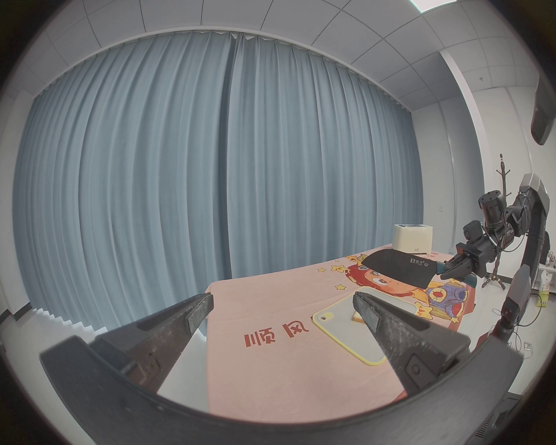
depth gap the surface at (333,103) vs the white toaster at (413,238) (millimetres)	594
the surface at (189,201) camera depth (millimetres)	893
dist the white toaster at (413,238) to the surface at (189,201) (millimetres)	1361
est. distance the surface at (199,232) to the surface at (311,83) (millimetres)	1708
front-most of the surface at (199,232), the surface at (179,308)	surface at (179,308)
estimated depth of the surface at (348,127) (millimetres)	1350
estimated depth of the surface at (311,83) (millimetres)	1177
estimated 3D distance, the surface at (333,103) to the surface at (389,124) (millimetres)	1096
